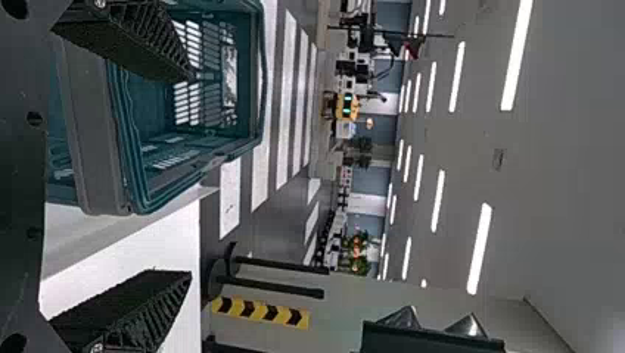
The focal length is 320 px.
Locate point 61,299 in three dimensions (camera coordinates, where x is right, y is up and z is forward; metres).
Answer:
(-0.277, -0.137, 0.348)

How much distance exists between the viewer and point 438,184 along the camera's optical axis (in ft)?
20.90

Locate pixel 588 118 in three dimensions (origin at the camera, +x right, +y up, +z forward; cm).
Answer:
(205.9, 42.4, 236.1)

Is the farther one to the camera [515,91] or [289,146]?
[289,146]

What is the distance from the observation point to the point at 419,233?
762.9 cm

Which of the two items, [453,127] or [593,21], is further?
[453,127]

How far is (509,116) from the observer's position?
366.0 cm

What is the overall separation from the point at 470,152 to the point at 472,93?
0.97 meters

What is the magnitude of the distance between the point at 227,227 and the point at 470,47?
5.02 metres

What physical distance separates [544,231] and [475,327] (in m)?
1.53

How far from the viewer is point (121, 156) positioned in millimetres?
222

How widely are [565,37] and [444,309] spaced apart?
8.494 ft

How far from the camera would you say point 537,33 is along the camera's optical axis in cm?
323.6

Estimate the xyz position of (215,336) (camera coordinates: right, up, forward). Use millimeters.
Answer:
(-775, -1295, 2545)

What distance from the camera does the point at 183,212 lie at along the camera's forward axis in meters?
0.60

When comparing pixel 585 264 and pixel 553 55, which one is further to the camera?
pixel 553 55

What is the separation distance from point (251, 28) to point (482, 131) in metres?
4.67

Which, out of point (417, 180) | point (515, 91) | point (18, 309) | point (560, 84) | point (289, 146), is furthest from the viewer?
point (417, 180)

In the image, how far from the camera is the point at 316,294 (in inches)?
93.85

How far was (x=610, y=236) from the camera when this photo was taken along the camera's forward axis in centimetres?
204.7

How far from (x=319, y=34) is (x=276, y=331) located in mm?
5192

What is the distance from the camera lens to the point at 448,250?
5.32 metres

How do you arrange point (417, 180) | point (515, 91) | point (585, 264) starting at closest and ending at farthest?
point (585, 264) → point (515, 91) → point (417, 180)
